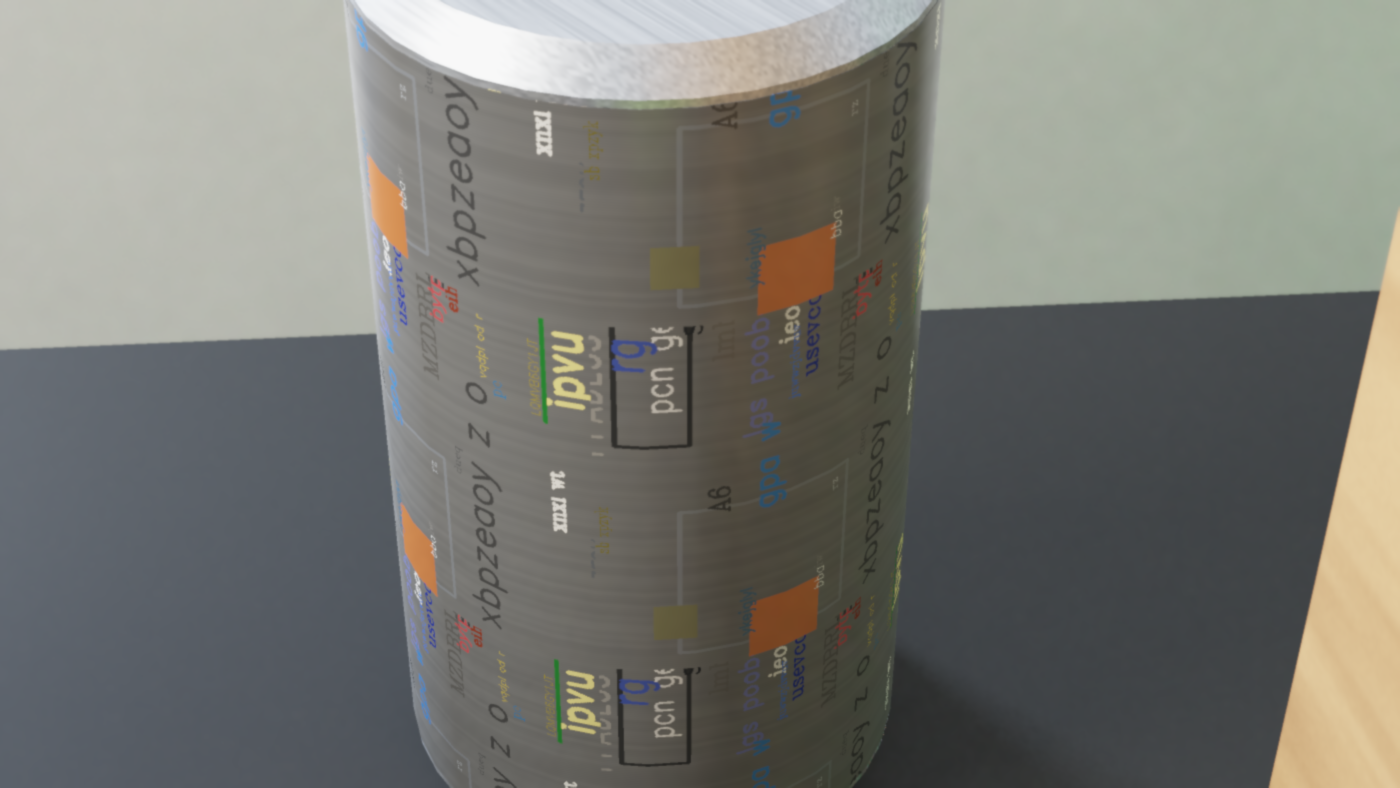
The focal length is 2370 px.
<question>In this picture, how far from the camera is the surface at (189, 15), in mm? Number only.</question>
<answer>613</answer>
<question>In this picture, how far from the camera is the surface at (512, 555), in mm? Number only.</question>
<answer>276</answer>
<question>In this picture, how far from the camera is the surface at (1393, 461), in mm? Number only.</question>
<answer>179</answer>
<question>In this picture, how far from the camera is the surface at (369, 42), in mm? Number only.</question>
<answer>248</answer>
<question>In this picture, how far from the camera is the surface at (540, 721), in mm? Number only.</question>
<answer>291</answer>
